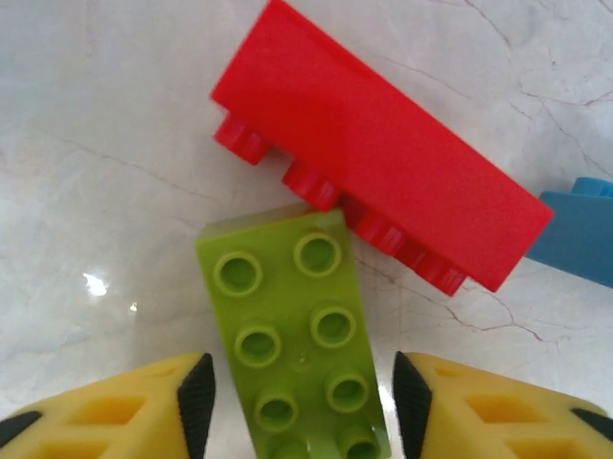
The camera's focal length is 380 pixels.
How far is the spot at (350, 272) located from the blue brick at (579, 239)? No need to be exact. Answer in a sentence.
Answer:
Taking depth into account, the spot at (350, 272) and the blue brick at (579, 239) are 6 centimeters apart.
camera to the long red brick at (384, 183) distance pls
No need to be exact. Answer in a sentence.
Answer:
Seen from the camera, the long red brick at (384, 183) lies at a depth of 7 centimeters.
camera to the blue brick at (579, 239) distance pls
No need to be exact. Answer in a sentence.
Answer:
Along the camera's viewing axis, the blue brick at (579, 239) is 9 centimeters out.
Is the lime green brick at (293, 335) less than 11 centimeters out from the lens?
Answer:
Yes
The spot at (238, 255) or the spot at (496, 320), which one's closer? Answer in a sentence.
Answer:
Checking the spot at (496, 320) against the spot at (238, 255), the one with less depth is the spot at (238, 255).
